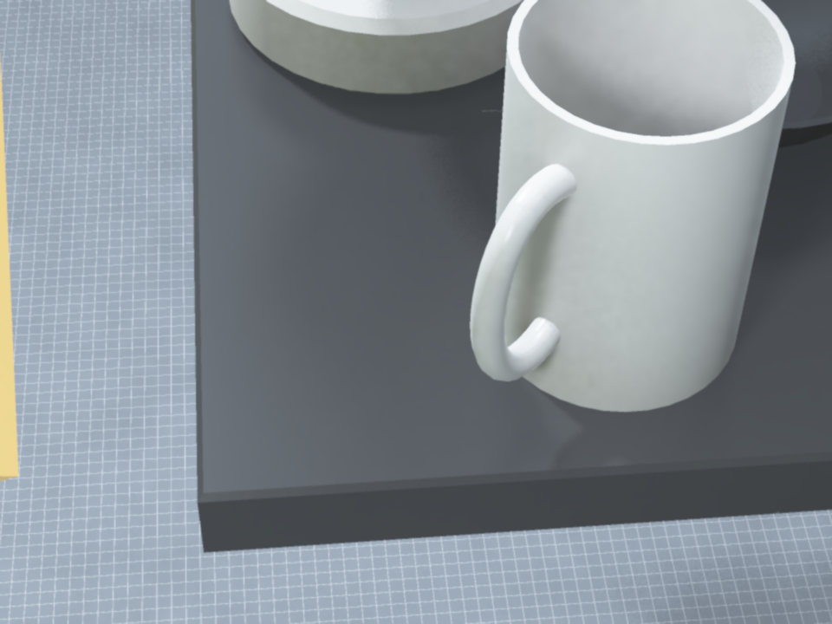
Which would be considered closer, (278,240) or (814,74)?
(278,240)

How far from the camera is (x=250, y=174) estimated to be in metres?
0.634

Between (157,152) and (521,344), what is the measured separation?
1179mm

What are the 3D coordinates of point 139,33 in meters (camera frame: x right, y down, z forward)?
(-0.274, -0.277, 1.794)

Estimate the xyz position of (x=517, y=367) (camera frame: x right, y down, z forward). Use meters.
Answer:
(0.030, 0.016, 0.531)

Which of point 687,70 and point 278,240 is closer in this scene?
point 687,70

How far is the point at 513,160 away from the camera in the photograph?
1.704ft

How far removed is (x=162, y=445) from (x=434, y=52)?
0.849 m

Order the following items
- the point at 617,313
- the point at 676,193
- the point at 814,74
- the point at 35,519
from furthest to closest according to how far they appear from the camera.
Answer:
the point at 35,519, the point at 814,74, the point at 617,313, the point at 676,193

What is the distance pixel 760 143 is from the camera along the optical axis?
49.7cm

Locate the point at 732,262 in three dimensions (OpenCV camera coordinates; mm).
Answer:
(93, -15, 530)

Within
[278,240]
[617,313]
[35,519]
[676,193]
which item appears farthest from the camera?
[35,519]

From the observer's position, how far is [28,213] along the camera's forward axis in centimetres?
162.0

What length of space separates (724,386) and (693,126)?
0.083 meters

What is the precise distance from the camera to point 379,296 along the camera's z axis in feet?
1.952

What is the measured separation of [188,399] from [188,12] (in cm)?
50.7

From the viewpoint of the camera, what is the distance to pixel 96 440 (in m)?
1.447

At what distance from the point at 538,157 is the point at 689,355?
8.8cm

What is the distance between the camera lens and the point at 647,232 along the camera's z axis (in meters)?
0.505

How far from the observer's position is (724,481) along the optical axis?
55.7 centimetres

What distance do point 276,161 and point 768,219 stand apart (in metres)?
0.173

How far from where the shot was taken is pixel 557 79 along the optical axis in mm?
555

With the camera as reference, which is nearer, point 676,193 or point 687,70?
point 676,193
